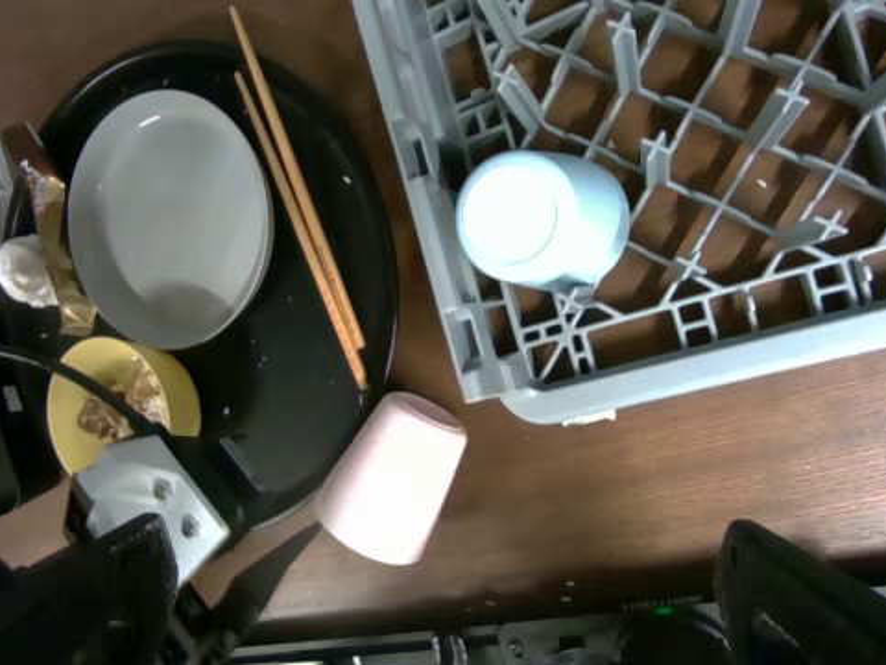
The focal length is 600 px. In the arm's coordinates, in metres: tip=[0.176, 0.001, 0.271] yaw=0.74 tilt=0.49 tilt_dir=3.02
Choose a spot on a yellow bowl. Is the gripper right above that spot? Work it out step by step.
Yellow bowl: at (98, 357)
Where the gripper would land: (590, 367)
Error right in the image: about -0.362 m
Error up in the image: about -0.008 m
Image right, in the arm's axes = (cos(yaw), sin(yaw)) = (cos(0.74), sin(0.74)) = (0.738, 0.674)
Image up, in the arm's axes = (-sin(yaw), cos(yaw)) = (-0.674, 0.738)
Move = error right * image right + error up * image up = -0.362 * (0.738, 0.674) + (-0.008) * (-0.674, 0.738) = (-0.262, -0.250) m
Target = tip + move = (0.176, 0.001) + (-0.262, -0.250) = (-0.086, -0.249) m
Length of the move = sqrt((-0.262)^2 + (-0.250)^2) = 0.362 m
Lined up (within 0.02 m)? 0.362 >= 0.02, so no
